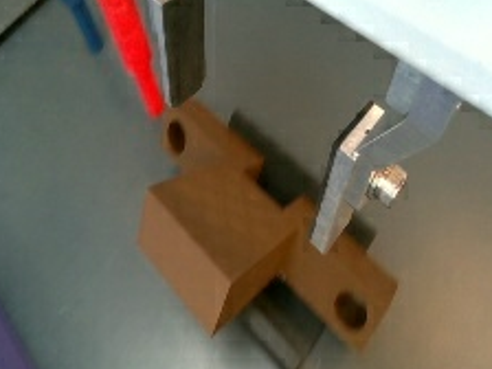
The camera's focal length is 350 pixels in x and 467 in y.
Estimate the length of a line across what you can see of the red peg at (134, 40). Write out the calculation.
True span: about 2.2 cm
Edges: (116, 46), (146, 37)
Span in pixels = sqrt((146 - 116)^2 + (46 - 37)^2) = 31 px
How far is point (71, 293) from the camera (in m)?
0.27
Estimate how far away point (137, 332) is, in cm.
25.2
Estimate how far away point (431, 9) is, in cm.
6.2
